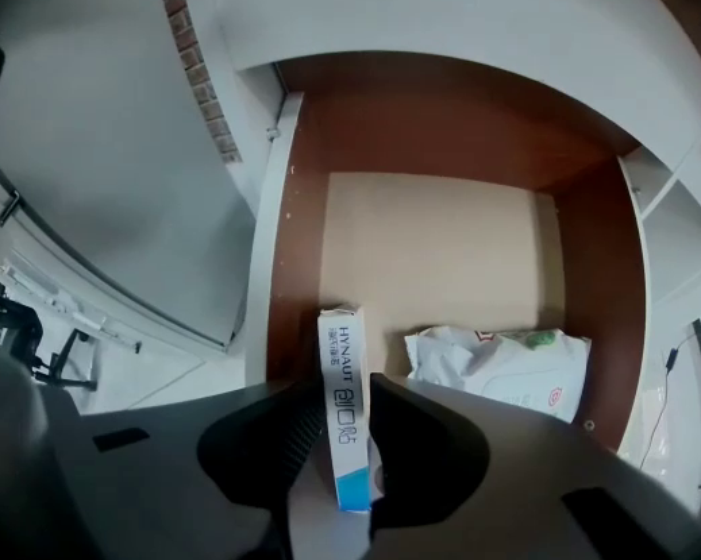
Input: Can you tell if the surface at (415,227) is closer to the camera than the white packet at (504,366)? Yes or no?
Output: no
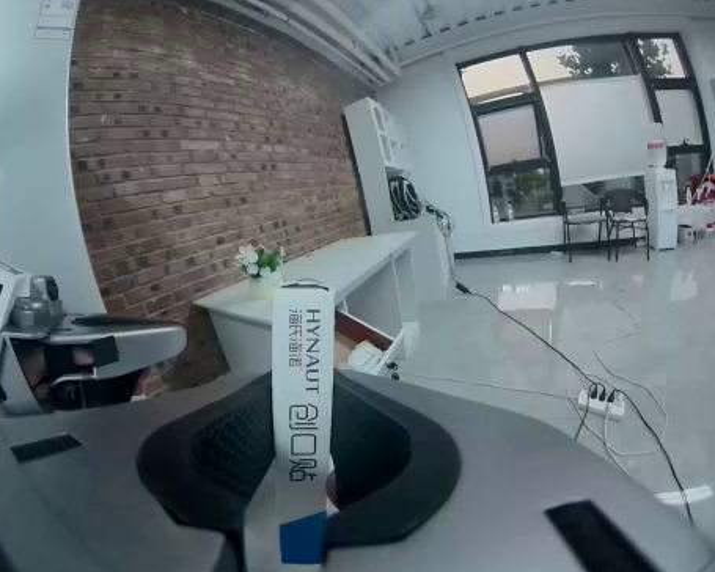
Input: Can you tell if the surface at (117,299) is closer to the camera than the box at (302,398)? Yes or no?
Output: no
